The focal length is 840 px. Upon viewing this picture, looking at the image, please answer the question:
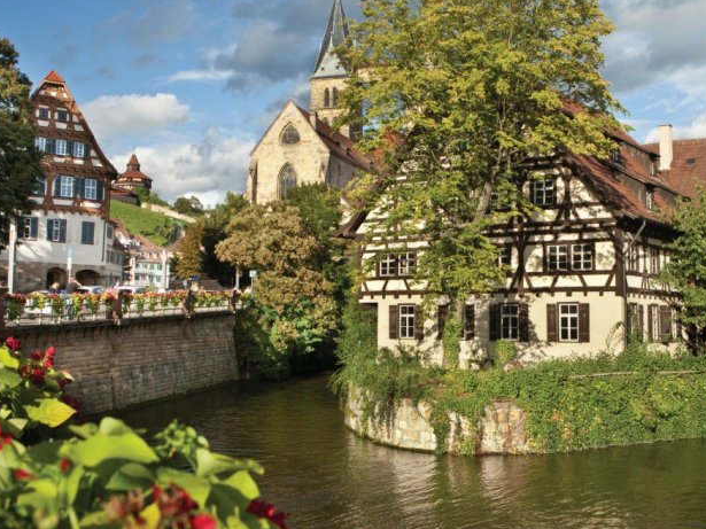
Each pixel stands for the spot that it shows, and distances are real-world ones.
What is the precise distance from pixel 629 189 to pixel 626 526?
18740mm

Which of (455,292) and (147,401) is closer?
(455,292)

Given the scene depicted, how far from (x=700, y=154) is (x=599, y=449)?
23.5 meters

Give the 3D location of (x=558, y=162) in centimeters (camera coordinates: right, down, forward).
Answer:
(740, -368, 2989)

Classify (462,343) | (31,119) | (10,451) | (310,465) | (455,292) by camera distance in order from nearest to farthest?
(10,451) < (310,465) < (455,292) < (462,343) < (31,119)

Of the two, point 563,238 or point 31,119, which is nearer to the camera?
point 563,238

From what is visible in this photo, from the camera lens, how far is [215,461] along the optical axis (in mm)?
3484

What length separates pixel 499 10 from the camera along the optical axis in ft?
83.6

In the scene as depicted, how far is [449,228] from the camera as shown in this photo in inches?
1055

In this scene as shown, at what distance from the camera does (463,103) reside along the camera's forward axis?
83.9ft

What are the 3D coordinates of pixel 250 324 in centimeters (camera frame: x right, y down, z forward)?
(-515, 301, 4290)

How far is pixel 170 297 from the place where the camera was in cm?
3739

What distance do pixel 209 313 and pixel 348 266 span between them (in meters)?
6.99

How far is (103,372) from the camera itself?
31.4 metres

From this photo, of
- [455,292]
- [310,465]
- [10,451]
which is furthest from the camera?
[455,292]

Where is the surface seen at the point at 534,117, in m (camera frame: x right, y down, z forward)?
(5.72, -4.63, 26.17)

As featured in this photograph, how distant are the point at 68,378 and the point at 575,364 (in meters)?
18.9

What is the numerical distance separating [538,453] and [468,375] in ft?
10.1

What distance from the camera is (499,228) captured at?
31012 mm

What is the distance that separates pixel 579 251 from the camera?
2942cm

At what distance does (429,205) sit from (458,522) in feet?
37.3

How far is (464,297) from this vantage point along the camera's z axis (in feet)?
85.5

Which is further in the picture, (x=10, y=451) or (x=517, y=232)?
(x=517, y=232)
